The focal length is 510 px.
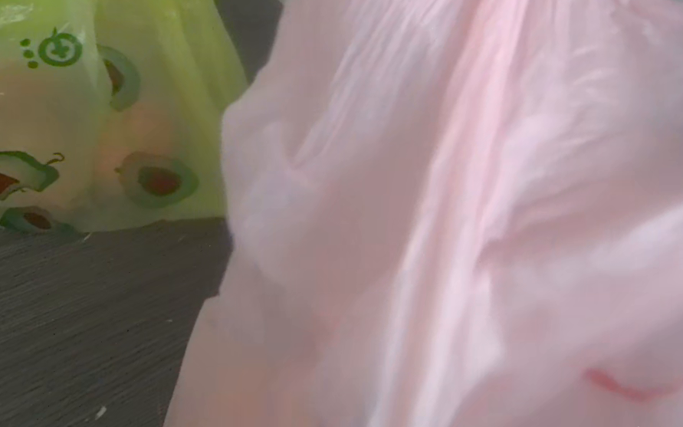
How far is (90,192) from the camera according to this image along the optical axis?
34.7 cm

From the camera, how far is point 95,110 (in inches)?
10.62

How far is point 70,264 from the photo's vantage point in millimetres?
374

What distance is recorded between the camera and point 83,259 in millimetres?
377

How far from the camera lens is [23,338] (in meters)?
0.348

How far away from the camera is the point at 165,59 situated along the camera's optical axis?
1.015ft

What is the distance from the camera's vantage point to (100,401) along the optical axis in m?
0.348

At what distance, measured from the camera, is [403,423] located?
8.4cm

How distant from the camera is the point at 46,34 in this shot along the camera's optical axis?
232mm

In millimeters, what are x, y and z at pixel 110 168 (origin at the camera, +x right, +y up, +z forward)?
(-150, 30, 339)

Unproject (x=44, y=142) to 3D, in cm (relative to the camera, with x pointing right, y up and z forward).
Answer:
(-15.6, 3.7, 27.3)
